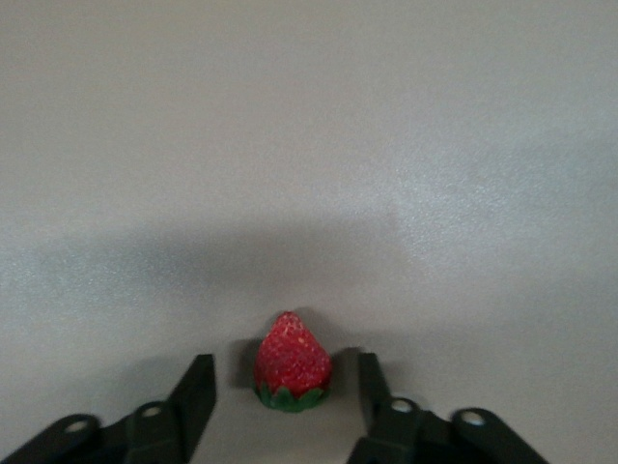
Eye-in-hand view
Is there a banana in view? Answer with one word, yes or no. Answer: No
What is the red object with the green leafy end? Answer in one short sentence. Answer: It is a strawberry.
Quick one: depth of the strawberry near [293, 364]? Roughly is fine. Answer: 14 cm.
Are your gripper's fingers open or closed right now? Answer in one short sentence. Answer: My gripper's fingers are open.
